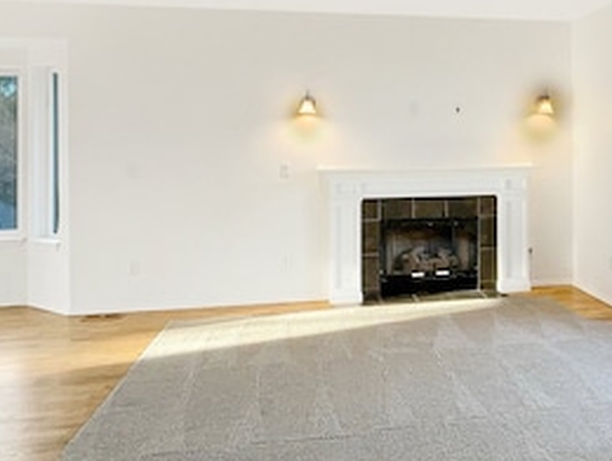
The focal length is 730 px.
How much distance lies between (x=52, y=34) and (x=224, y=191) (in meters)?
1.77

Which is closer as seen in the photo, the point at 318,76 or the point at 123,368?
the point at 123,368

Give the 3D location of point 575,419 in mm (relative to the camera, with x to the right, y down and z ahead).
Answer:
(1276, 900, 3331)

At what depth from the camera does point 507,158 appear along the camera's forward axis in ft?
21.0

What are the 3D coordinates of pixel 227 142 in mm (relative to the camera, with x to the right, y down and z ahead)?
(-606, -747, 6315)

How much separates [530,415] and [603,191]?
3018 millimetres

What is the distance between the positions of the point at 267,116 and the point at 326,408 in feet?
10.4

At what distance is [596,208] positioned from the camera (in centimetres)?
597

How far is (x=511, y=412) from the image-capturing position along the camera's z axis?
11.5 feet

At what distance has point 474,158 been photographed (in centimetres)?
638

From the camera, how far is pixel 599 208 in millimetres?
5924

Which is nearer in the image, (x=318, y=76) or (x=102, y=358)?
(x=102, y=358)

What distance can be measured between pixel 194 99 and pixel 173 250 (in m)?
1.25

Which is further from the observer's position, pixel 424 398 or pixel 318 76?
pixel 318 76

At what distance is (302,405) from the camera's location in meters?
3.86

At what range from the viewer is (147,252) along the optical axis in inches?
251

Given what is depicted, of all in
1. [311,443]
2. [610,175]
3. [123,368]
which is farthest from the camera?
[610,175]

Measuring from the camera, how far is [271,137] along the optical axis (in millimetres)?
6335

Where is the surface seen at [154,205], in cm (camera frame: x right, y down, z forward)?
(-117, -22, 633)

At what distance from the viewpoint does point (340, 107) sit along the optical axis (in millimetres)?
6321

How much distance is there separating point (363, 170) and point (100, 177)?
2083 mm

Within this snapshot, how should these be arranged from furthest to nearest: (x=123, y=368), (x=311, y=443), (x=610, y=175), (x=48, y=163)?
(x=48, y=163)
(x=610, y=175)
(x=123, y=368)
(x=311, y=443)

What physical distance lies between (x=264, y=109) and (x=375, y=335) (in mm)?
2258
